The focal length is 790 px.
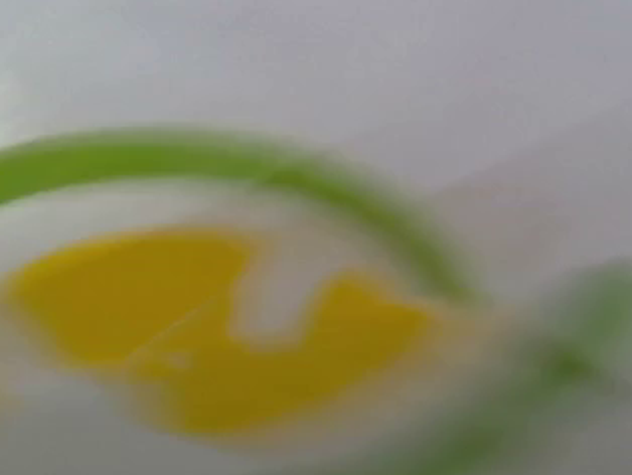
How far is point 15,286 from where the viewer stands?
0.614ft

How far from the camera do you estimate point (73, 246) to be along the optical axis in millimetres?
193

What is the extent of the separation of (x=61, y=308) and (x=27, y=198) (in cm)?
2.8

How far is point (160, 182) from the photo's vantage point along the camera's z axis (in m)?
0.200

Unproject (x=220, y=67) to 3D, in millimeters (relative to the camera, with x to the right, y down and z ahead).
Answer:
(-23, -42, 205)

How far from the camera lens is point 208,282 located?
0.196 metres

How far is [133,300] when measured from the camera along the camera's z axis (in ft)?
0.626

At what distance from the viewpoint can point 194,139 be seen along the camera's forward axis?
0.202 metres

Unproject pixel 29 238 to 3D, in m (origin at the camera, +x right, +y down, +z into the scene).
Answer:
(-0.066, 0.001, 0.191)

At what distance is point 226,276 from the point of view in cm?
19.7

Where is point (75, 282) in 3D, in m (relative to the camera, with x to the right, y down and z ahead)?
(-0.055, 0.011, 0.190)

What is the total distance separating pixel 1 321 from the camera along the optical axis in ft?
0.605

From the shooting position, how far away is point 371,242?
204mm
